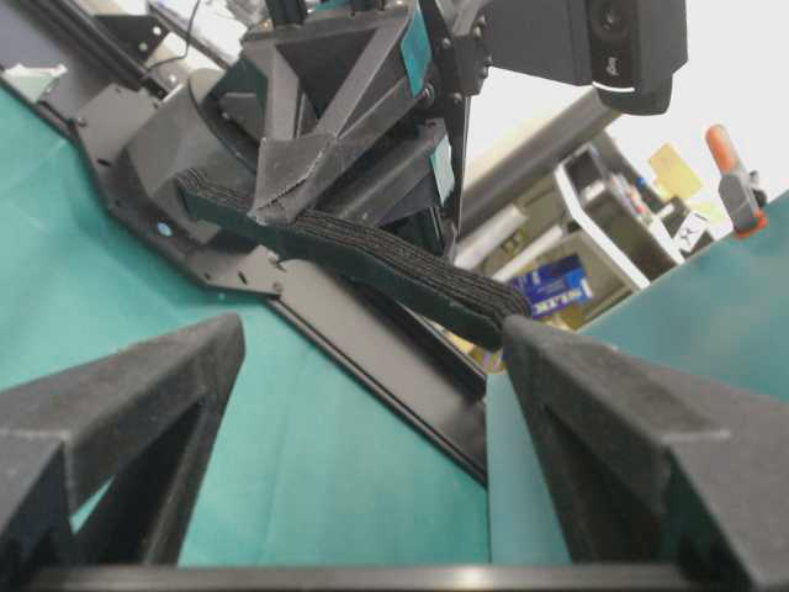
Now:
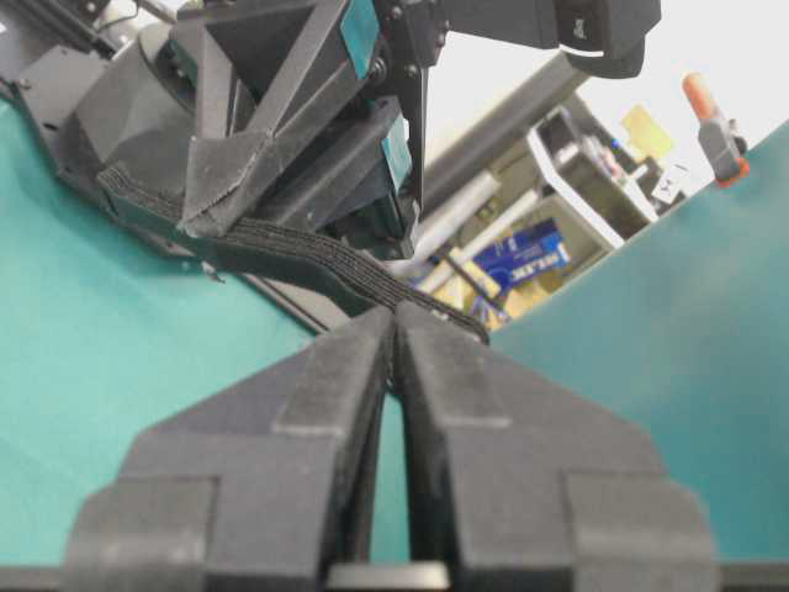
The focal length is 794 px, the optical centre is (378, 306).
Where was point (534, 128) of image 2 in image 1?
[561, 165]
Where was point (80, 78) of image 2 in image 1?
[132, 116]
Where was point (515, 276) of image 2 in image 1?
[538, 310]
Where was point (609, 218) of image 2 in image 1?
[633, 257]
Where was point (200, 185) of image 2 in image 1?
moved
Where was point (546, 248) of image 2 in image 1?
[570, 283]
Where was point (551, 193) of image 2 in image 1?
[576, 229]
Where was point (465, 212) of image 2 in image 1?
[491, 244]
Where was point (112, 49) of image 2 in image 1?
[162, 89]
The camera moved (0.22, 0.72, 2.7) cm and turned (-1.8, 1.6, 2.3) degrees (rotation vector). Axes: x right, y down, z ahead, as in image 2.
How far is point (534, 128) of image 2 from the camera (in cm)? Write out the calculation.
Match in image 1: (561, 165)
Lens distortion: small
Without the rotation = (561, 165) rotated by (1.8, -1.6, -2.3) degrees = (533, 133)
Parallax in y = 133 - 128 = 5 px, too small to triangulate
Estimated depth ~ 254.5 cm
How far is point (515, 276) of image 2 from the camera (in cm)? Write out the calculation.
Match in image 1: (538, 310)
Lens distortion: small
Without the rotation = (538, 310) rotated by (1.8, -1.6, -2.3) degrees = (515, 279)
Parallax in y = 279 - 276 = 3 px, too small to triangulate
Estimated depth ~ 276.8 cm
